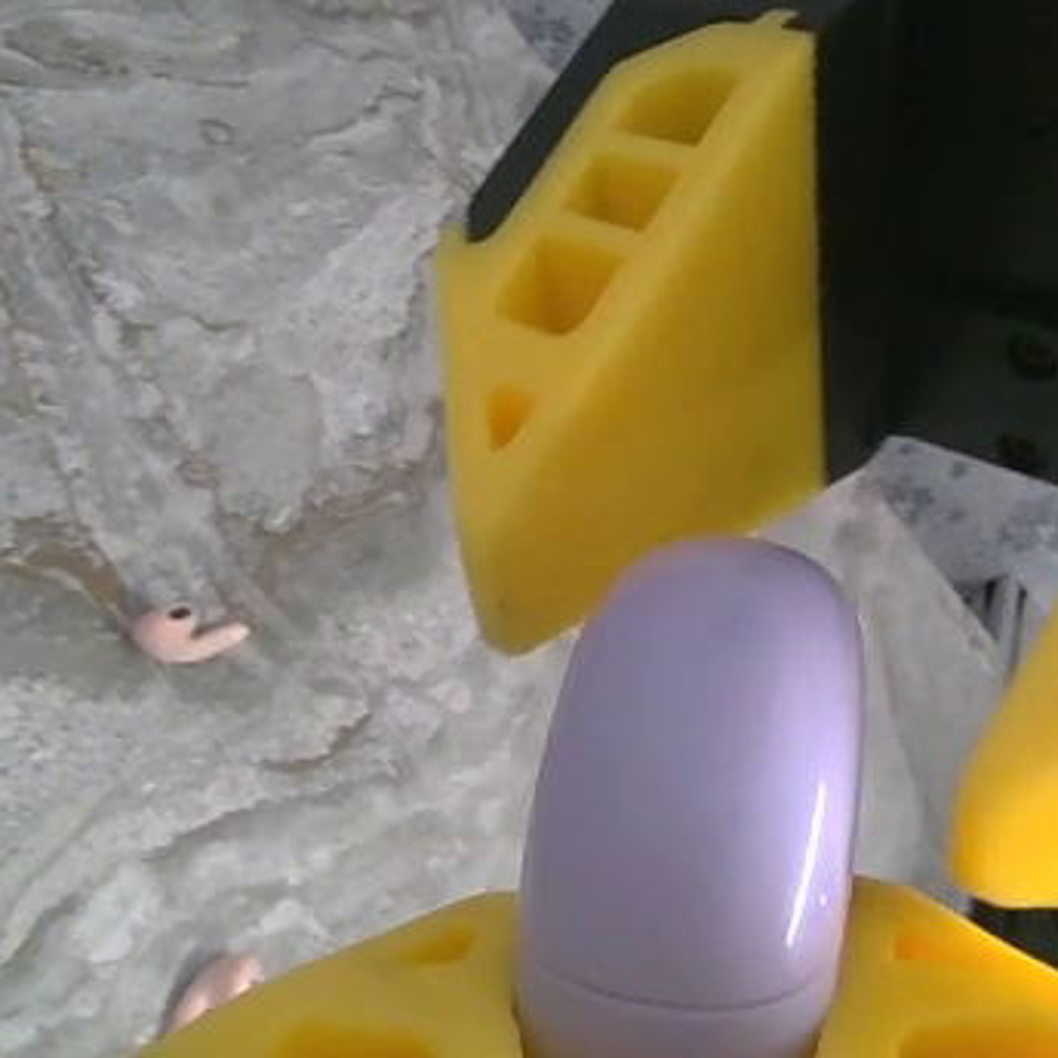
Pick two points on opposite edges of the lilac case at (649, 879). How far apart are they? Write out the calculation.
Physical size ~ 1.9 cm
Edges: (524, 863), (848, 906)
Size in pixels = sqrt((848 - 524)**2 + (906 - 863)**2) = 327 px
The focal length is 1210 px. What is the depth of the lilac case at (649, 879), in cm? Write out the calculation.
Depth = focal length * physical size / size in pixels = 1210 * 1.9 / 327 = 7.0 cm
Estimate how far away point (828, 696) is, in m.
0.07
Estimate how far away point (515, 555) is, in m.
0.10
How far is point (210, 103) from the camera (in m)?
0.41
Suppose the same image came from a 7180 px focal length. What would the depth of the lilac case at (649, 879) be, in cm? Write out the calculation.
Depth = focal length * physical size / size in pixels = 7180 * 1.9 / 327 = 41.7 cm
